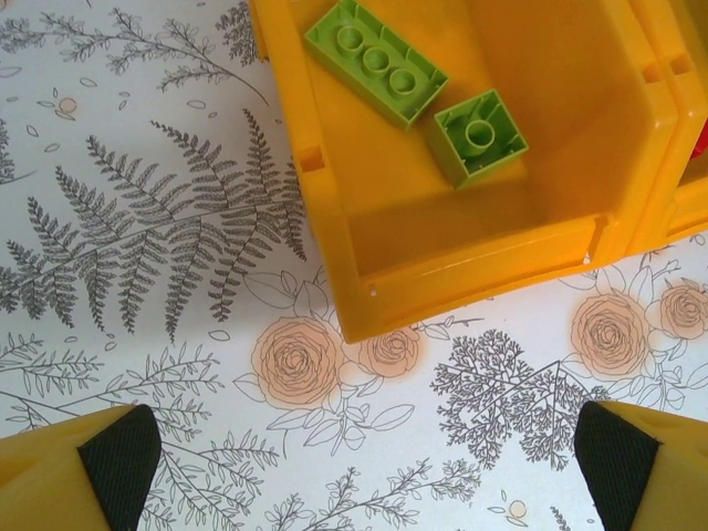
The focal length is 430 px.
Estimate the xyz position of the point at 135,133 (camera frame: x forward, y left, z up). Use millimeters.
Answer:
(201, 104, 62)

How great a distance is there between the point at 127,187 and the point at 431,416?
17.3 cm

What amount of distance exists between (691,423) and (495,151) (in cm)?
15.0

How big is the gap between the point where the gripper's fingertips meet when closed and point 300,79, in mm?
97

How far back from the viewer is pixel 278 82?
126 mm

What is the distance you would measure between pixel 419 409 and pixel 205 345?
9.9cm

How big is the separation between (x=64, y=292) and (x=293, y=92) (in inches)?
5.53

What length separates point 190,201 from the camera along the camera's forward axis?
7.79 inches

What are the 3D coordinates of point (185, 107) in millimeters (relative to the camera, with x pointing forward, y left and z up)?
(204, 82, 76)

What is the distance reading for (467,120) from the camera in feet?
0.659

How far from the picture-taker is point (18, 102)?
0.651ft

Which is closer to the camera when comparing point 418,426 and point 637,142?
point 637,142

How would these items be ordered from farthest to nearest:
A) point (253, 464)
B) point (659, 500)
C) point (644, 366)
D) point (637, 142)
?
point (644, 366)
point (253, 464)
point (637, 142)
point (659, 500)

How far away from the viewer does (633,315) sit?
0.677ft

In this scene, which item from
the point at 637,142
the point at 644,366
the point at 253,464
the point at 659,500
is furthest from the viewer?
the point at 644,366

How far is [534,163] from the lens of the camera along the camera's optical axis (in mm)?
203

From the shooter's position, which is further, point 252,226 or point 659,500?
point 252,226

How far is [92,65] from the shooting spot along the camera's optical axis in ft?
0.669

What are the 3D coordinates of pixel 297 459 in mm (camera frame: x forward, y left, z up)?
(184, 26, -83)

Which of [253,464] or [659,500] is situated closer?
[659,500]

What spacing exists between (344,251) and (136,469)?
2.97 inches

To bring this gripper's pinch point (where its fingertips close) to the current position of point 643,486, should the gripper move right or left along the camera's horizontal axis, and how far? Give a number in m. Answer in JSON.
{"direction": "right", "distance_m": 0.047}

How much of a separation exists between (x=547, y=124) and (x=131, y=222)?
19.0cm

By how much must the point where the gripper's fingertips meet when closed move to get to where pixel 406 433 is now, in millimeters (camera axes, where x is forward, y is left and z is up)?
(96, -20, -39)

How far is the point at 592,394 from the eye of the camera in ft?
0.652

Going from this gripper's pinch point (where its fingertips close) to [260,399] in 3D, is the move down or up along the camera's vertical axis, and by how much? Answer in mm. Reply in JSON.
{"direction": "down", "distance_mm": 24}

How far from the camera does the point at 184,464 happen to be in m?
0.181
